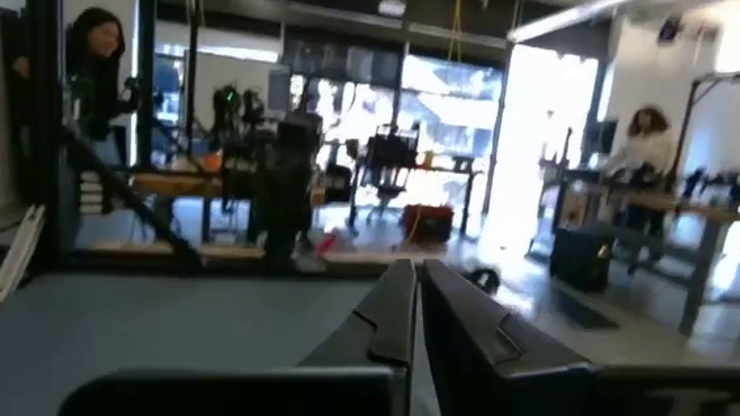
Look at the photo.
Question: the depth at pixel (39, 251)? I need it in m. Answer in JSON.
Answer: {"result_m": 0.71}

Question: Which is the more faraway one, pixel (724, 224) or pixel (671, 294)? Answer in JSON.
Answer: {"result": "pixel (671, 294)"}

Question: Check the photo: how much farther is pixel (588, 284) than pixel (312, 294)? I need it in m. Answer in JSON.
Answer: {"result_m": 3.16}

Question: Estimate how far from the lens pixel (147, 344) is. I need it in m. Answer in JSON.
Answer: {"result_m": 0.51}

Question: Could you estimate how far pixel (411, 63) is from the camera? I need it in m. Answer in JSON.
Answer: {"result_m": 5.12}

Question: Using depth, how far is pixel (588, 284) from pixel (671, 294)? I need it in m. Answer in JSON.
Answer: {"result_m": 0.71}

